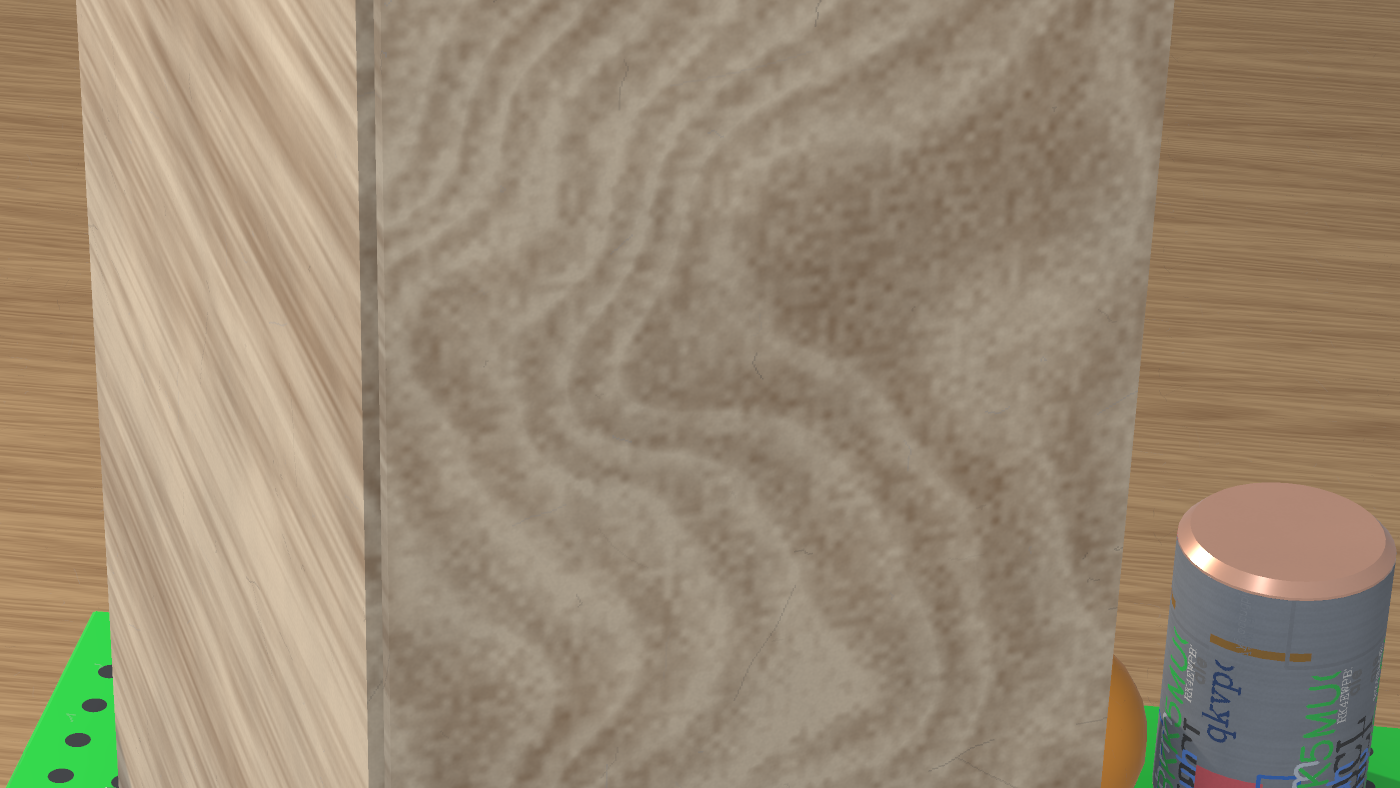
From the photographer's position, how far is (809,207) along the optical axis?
77.1cm

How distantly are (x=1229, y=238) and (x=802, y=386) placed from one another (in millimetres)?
3042

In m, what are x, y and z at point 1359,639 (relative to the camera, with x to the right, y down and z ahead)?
(0.222, 0.082, 1.291)

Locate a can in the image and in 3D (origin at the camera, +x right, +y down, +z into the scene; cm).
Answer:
(1273,641), at (19.1, 8.3, 128.3)

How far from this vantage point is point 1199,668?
1.304 m

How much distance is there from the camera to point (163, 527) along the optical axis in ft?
3.351

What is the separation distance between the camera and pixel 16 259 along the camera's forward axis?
367.5cm

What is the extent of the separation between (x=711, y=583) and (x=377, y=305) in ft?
0.332

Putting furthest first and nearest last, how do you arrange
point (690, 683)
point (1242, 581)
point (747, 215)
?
point (1242, 581) > point (690, 683) > point (747, 215)

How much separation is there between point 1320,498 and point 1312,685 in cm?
7.1

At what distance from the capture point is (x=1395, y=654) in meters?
3.123

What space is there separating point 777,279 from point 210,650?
0.850ft

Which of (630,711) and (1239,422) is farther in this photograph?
(1239,422)

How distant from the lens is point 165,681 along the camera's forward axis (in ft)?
3.455

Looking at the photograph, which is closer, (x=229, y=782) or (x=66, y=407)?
(x=229, y=782)

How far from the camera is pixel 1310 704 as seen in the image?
4.250 feet

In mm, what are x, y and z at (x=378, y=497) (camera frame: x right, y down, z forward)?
(-65, 21, 777)

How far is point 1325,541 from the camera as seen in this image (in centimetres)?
129.9
